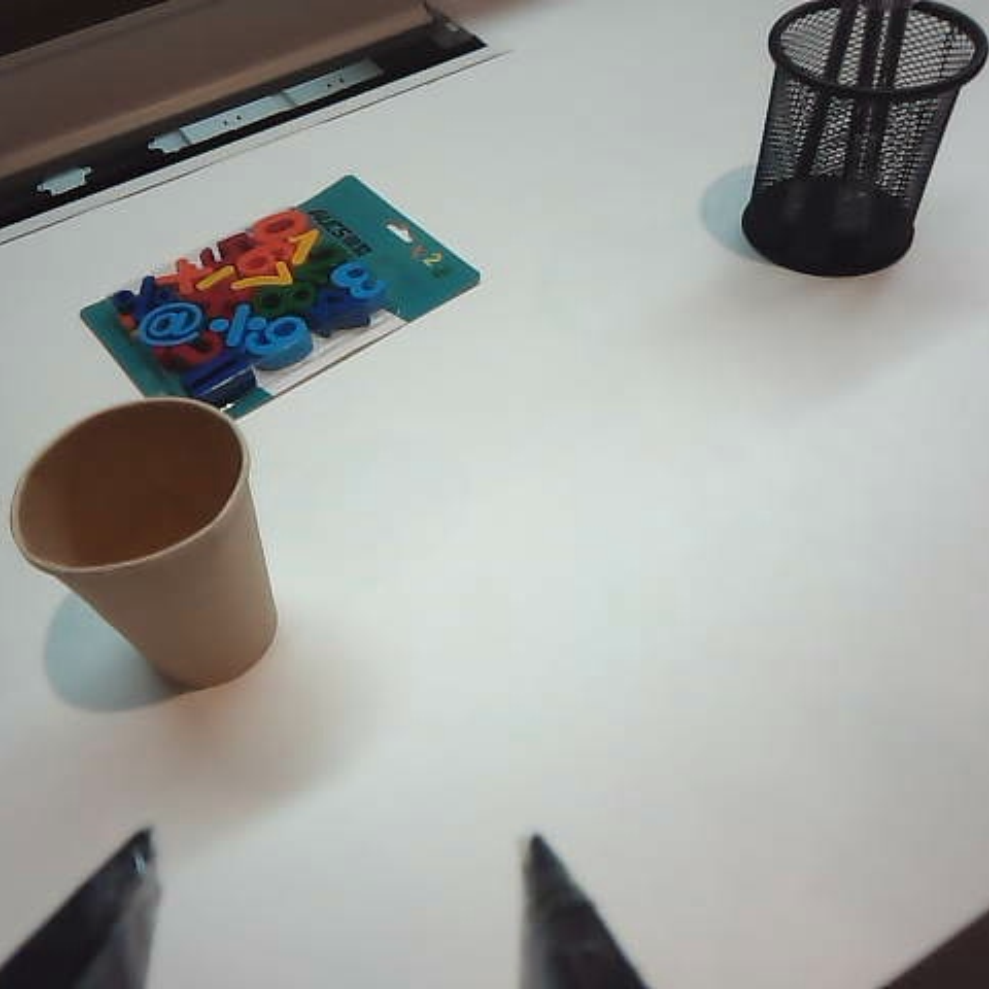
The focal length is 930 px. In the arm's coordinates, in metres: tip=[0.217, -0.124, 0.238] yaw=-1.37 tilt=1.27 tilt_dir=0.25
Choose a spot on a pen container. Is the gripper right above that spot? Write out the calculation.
Pen container: at (862, 130)
Going straight down, the gripper lands: below the picture
Error right in the picture ≈ 0.175 m
Error up in the picture ≈ 0.357 m
Picture right, in the arm's axes = (cos(yaw), sin(yaw)) = (cos(-1.37), sin(-1.37)) = (0.199, -0.980)
Picture up, in the arm's axes = (-sin(yaw), cos(yaw)) = (0.980, 0.199)
Move = error right · picture right + error up · picture up = 0.175 · (0.199, -0.980) + 0.357 · (0.980, 0.199) = (0.385, -0.100) m
Target = tip + move = (0.217, -0.124) + (0.385, -0.100) = (0.602, -0.224) m
Length of the move = √(0.385² + (-0.100)²) = 0.398 m
Lined up (within 0.02 m)? 0.398 ≥ 0.02, so no
